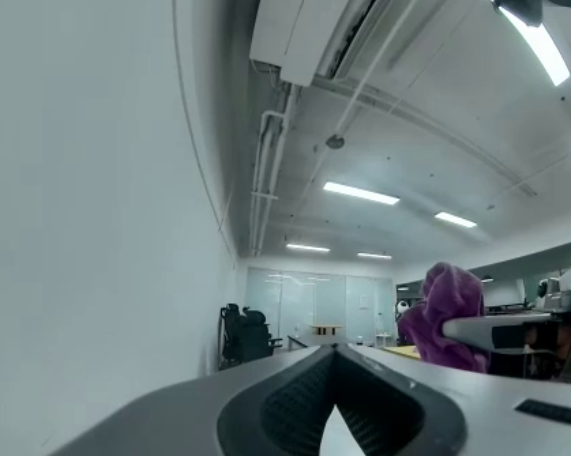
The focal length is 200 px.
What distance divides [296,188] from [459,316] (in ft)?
14.032

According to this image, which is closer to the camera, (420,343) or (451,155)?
(420,343)

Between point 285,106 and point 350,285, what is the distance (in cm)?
490.8

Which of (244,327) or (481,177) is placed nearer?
(244,327)

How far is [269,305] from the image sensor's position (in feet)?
17.252

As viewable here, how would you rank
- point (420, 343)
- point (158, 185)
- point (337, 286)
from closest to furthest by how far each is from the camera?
point (420, 343), point (158, 185), point (337, 286)

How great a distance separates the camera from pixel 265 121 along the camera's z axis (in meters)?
1.832

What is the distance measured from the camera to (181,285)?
1.449m

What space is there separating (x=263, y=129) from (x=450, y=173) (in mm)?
3244

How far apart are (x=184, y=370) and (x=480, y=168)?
4830mm

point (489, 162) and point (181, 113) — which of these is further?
point (489, 162)

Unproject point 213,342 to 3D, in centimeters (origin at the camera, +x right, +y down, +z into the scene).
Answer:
(-110.4, 162.2, 273.2)

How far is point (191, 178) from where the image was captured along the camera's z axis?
141.2 cm

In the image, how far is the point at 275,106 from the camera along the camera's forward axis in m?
1.851

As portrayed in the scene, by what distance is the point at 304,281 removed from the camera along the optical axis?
17.953ft

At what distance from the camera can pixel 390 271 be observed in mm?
5563

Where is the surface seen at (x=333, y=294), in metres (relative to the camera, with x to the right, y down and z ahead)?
(1.269, 1.833, 5.320)

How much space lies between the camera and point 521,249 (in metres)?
2.806

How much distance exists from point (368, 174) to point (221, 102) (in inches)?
108.43

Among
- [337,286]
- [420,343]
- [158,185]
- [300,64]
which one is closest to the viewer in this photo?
[420,343]

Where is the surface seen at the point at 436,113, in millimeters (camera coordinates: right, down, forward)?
(1738, -1451, 1909)

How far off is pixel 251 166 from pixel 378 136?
6.734 feet

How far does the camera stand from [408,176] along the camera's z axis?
3.275 meters
